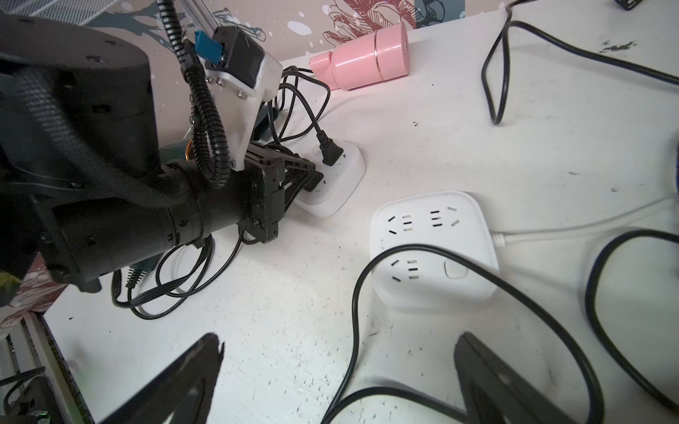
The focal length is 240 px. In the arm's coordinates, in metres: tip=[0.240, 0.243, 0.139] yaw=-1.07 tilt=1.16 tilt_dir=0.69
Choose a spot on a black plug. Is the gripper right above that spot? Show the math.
Black plug: pixel (331, 151)
Going straight down, the gripper lands at: (403, 376)
Error right in the image ≈ -0.045 m
Error up in the image ≈ 0.217 m
Image right, in the arm's axes = (cos(yaw), sin(yaw)) = (cos(-1.07), sin(-1.07)) = (0.480, -0.877)
Image up, in the arm's axes = (-sin(yaw), cos(yaw)) = (0.877, 0.480)
Move = error right × image right + error up × image up = -0.045 × (0.480, -0.877) + 0.217 × (0.877, 0.480) = (0.169, 0.144) m
Goal = tip + move = (0.240, 0.243) + (0.169, 0.144) = (0.409, 0.387) m
Distance to move = √(0.169² + 0.144²) = 0.222 m
Lined up (within 0.02 m)? 0.222 ≥ 0.02, so no
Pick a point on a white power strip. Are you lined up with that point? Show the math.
White power strip: pixel (321, 202)
Going straight down, the gripper lands at: (403, 376)
Error right in the image ≈ -0.063 m
Error up in the image ≈ 0.159 m
Image right, in the arm's axes = (cos(yaw), sin(yaw)) = (cos(-1.07), sin(-1.07)) = (0.480, -0.877)
Image up, in the arm's axes = (-sin(yaw), cos(yaw)) = (0.877, 0.480)
Move = error right × image right + error up × image up = -0.063 × (0.480, -0.877) + 0.159 × (0.877, 0.480) = (0.109, 0.132) m
Goal = tip + move = (0.240, 0.243) + (0.109, 0.132) = (0.349, 0.375) m
Distance to move = √(0.109² + 0.132²) = 0.171 m
Lined up (within 0.02 m)? 0.171 ≥ 0.02, so no
